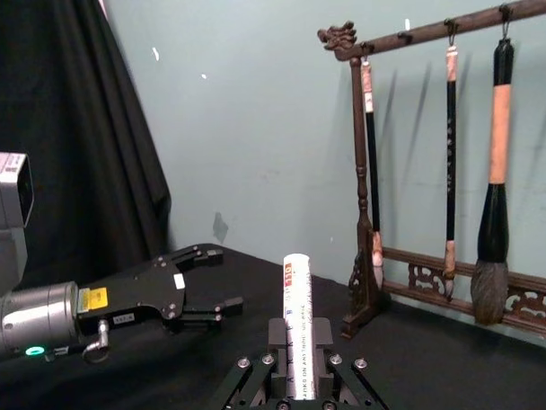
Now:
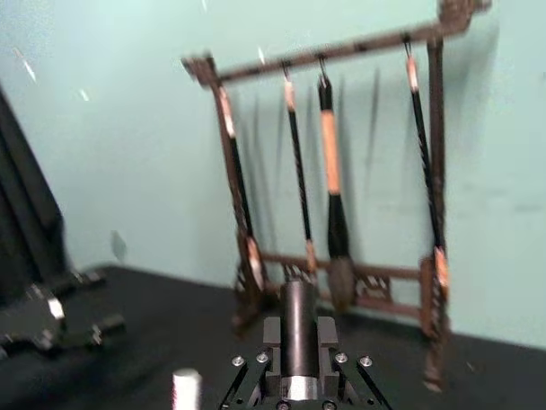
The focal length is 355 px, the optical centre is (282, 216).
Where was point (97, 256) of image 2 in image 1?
[198, 236]
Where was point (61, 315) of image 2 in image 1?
[183, 288]
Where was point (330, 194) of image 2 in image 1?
[492, 185]
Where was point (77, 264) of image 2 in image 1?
[179, 241]
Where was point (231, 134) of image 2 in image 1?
[368, 111]
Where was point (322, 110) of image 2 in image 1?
[497, 80]
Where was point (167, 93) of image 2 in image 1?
[289, 70]
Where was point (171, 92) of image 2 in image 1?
[294, 69]
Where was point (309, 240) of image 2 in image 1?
[451, 239]
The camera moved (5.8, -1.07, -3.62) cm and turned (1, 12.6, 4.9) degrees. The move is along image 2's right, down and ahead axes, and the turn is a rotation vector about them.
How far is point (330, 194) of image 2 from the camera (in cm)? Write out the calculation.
Same point in image 1: (492, 185)
Lens distortion: small
Without the rotation = (492, 185) rotated by (-1, -12.6, -4.9) degrees = (395, 181)
Shift in x = 395 - 330 = 65 px
Pixels from centre = 395 - 282 = 113 px
Depth = (focal length * move right - pixels from centre * move ahead) / shift = (355 * 5.8 - 113 * (-3.62)) / 65 = (2059 - (-409.06)) / 65 = 2468.06 / 65 = 38.0 cm
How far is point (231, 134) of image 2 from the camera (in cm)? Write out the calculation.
Same point in image 1: (368, 111)
Lens distortion: small
Without the rotation = (368, 111) rotated by (-1, -12.6, -4.9) degrees = (280, 117)
Shift in x = 280 - 231 = 49 px
Pixels from centre = 280 - 282 = -2 px
Depth = (focal length * move right - pixels from centre * move ahead) / shift = (355 * 5.8 - (-2) * (-3.62)) / 49 = (2059 - 7.24) / 49 = 2051.76 / 49 = 41.9 cm
